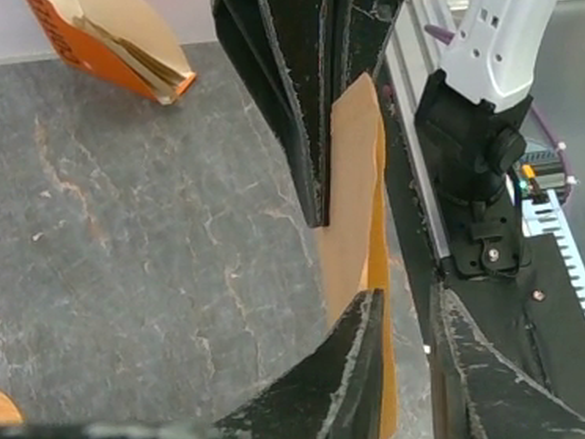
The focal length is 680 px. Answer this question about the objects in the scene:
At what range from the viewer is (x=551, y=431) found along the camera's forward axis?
7.1 centimetres

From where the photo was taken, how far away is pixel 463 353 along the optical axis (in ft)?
0.331

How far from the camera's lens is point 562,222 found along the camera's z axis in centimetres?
61.4

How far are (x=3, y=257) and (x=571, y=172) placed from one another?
0.536 meters

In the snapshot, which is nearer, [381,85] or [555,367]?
[555,367]

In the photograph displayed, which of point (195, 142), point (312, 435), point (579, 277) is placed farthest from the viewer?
point (195, 142)

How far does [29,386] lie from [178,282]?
14.0 cm

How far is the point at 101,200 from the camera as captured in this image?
68.3cm

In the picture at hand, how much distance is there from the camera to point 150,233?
2.153ft

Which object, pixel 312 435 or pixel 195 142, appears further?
pixel 195 142

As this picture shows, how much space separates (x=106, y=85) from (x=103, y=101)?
0.076 ft

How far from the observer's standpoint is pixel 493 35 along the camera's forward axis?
0.470 metres

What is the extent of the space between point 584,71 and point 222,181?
1.351ft

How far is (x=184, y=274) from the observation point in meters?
0.628

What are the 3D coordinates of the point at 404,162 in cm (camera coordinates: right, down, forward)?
(11.4, -5.7, 67.7)

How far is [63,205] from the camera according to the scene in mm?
684

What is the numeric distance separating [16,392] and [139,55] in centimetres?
32.3

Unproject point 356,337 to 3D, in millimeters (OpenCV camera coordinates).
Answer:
(11, 19, 111)

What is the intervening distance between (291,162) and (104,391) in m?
0.408

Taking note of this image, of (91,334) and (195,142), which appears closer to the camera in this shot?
(91,334)

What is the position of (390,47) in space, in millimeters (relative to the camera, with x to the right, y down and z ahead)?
(113, -195, 764)

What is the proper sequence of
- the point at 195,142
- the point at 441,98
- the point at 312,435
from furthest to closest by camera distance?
the point at 195,142, the point at 441,98, the point at 312,435

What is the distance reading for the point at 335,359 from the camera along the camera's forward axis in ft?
0.333
